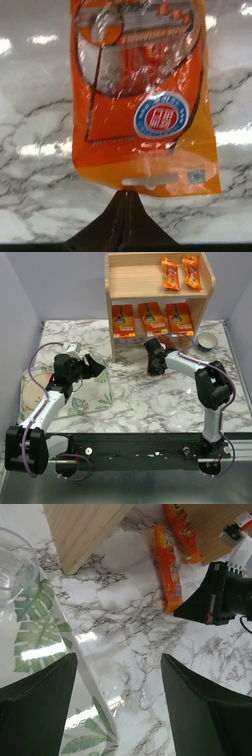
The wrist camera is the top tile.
The remaining forward travel before the fingers are even with the narrow glossy orange razor pack at <140, 97> is 1.0 cm.
Laterally, the narrow glossy orange razor pack at <140, 97> lies away from the gripper tips by 0.7 cm right.
